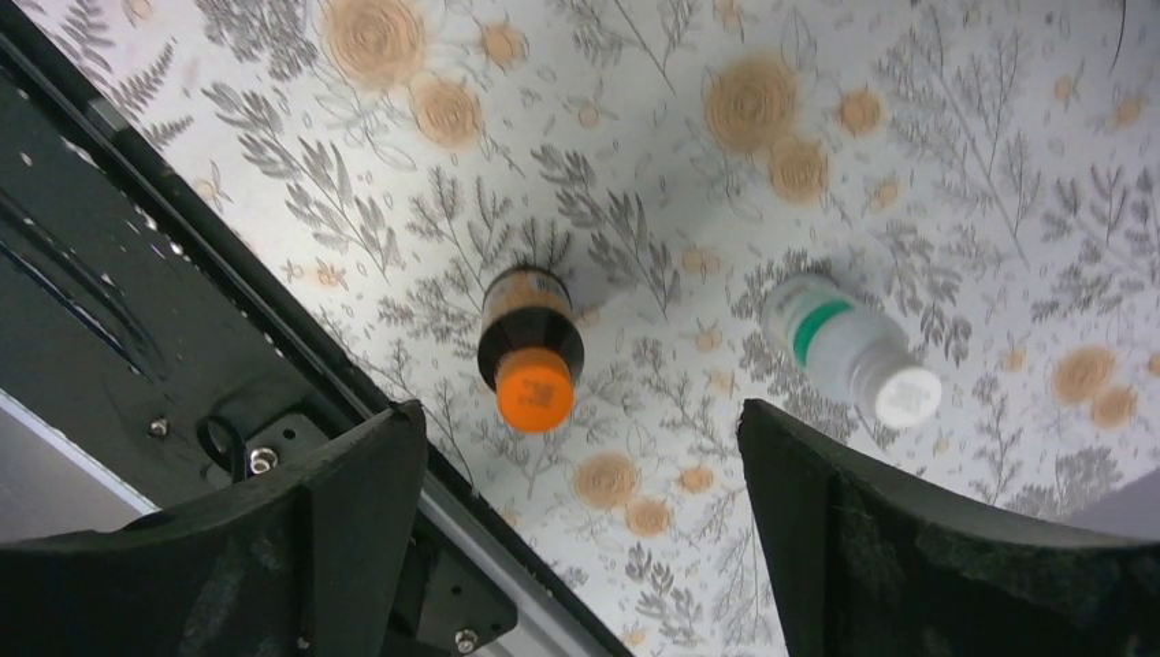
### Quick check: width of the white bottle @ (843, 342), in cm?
4.2 cm.

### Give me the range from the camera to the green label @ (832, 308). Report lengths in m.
0.272 m.

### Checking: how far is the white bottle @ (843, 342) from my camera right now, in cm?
25.5 cm.

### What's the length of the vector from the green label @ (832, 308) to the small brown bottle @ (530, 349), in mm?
144 mm.

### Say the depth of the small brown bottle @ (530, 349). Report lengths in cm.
22.4 cm.

